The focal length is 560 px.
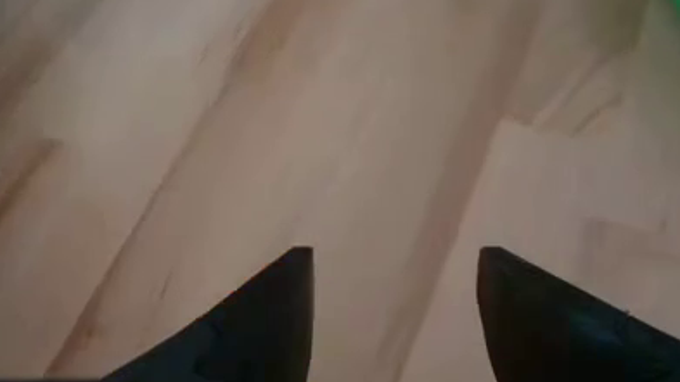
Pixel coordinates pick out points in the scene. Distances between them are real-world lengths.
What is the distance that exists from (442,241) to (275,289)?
15.6cm

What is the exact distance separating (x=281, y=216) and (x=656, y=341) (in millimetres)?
195

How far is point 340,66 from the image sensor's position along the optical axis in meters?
0.28

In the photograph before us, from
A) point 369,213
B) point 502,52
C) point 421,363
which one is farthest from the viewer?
point 502,52

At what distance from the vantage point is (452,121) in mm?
255

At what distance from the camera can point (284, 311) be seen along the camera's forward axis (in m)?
0.08

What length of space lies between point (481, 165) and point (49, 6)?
28.6cm

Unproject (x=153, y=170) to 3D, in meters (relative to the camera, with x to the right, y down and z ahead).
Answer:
(-0.092, -0.010, 0.276)

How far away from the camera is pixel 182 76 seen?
0.986 ft

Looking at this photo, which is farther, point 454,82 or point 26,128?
point 26,128

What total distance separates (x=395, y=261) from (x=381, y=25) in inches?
5.08

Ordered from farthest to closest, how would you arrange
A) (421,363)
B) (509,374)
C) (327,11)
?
1. (327,11)
2. (421,363)
3. (509,374)

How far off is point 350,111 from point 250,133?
0.05 metres

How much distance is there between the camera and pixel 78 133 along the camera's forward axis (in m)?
0.30

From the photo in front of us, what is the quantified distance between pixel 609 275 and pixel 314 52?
175 mm

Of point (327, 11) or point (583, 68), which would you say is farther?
point (327, 11)

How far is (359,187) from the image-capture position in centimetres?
25.0

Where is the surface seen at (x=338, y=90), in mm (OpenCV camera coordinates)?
(-1, -50, 276)

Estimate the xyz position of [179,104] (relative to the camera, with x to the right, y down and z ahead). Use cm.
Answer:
(-8.4, -4.5, 29.2)

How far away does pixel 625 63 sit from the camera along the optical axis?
251mm

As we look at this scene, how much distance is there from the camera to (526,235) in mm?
225

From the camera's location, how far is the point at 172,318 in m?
0.24
